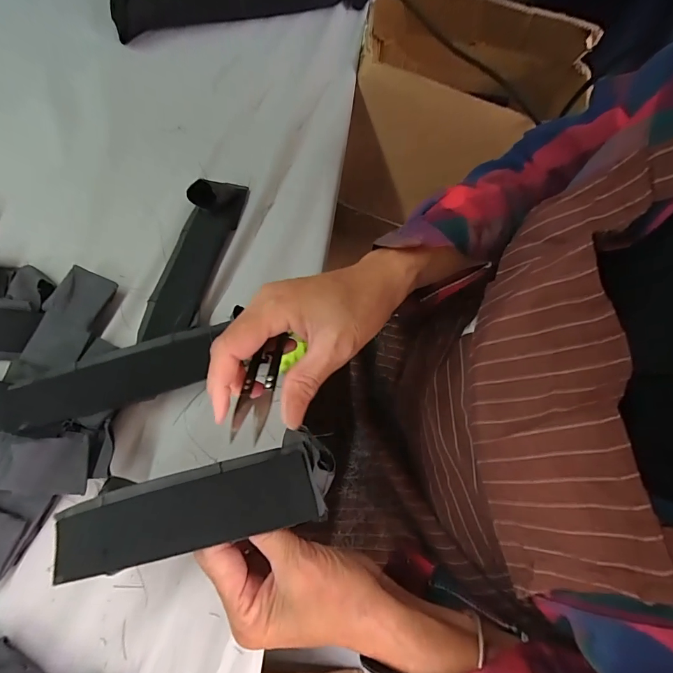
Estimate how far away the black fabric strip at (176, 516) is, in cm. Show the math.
Edge pixels: (55, 543), (335, 470)
Physical size ≈ 17.6 cm
Size in pixels = √((335 - 55)² + (543 - 470)²) = 289 px
Focal length ≈ 390 px
Distance = focal length × physical size / size in pixels = 390 × 17.6 / 289 = 23.8 cm
